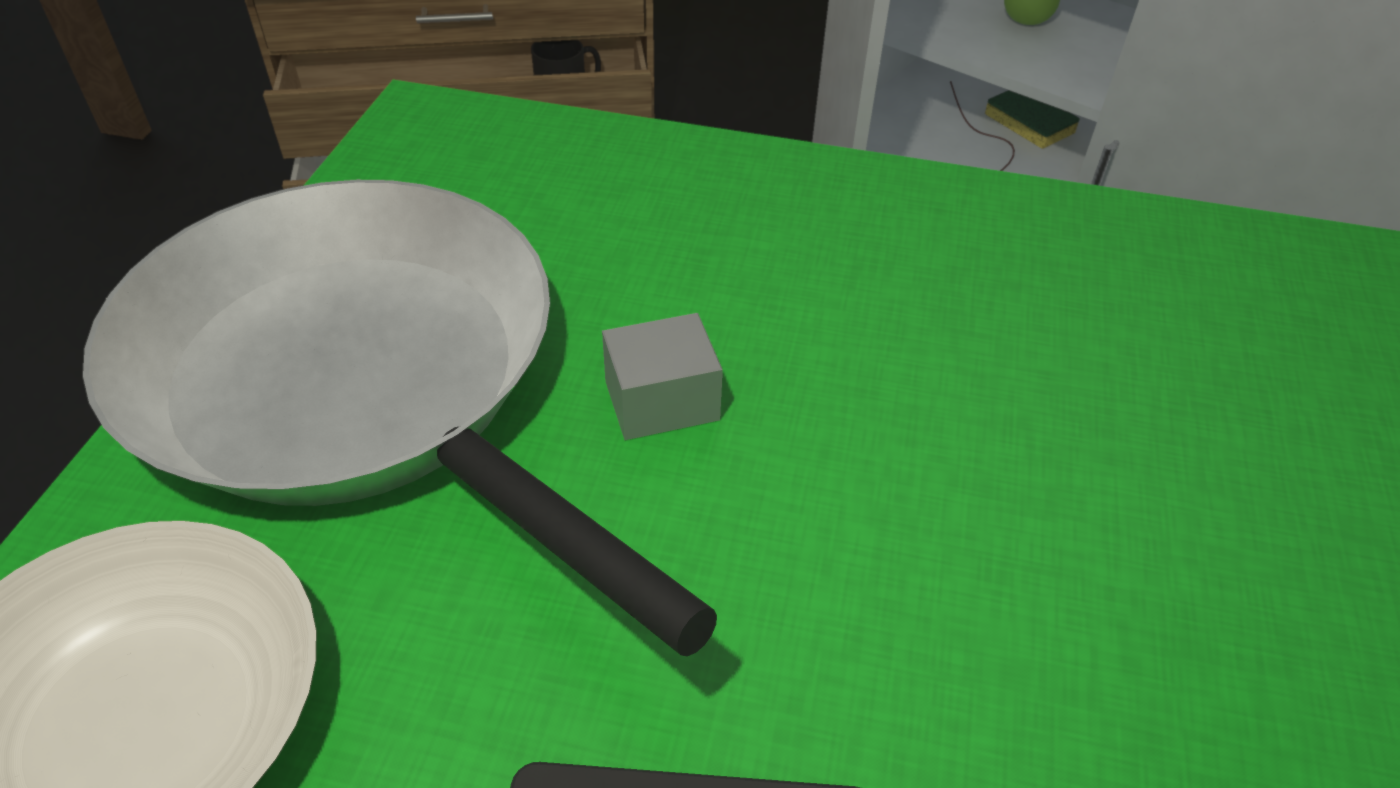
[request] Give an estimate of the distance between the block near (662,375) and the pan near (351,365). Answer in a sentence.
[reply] Taking depth into account, the block near (662,375) and the pan near (351,365) are 7.3 in apart.
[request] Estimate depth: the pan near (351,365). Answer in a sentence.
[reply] From where the picture was taken, the pan near (351,365) is about 23.1 in away.
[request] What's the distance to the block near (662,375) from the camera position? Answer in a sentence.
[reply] The block near (662,375) appears at a camera distance of 21.1 in.
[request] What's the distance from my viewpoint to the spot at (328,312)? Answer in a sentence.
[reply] Along the camera's viewing axis, the spot at (328,312) is 24.3 in out.
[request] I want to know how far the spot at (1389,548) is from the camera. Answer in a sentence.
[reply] From the lens, the spot at (1389,548) is about 20.5 in away.
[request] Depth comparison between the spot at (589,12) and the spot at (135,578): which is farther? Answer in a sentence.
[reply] Of the pair the spot at (589,12) and the spot at (135,578), the one farther out is the spot at (589,12).
